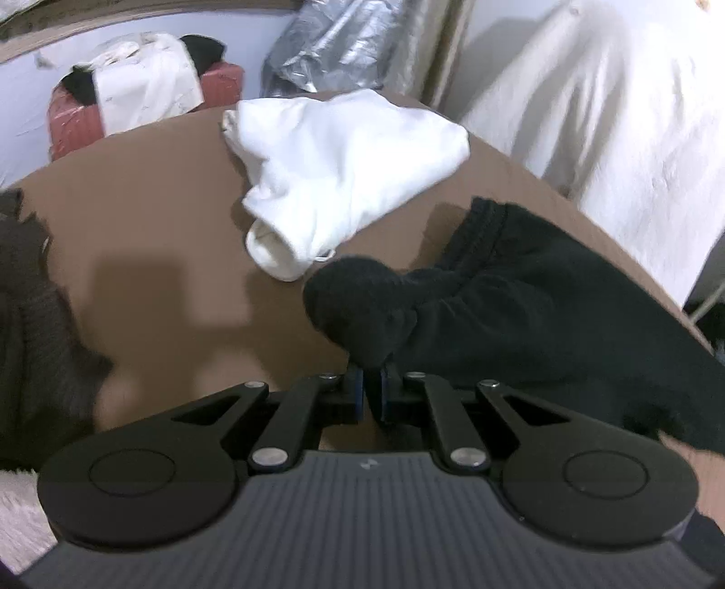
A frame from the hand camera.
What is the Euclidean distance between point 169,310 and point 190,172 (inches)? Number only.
8.9
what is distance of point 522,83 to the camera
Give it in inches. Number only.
30.1
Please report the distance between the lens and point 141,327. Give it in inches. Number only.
9.9
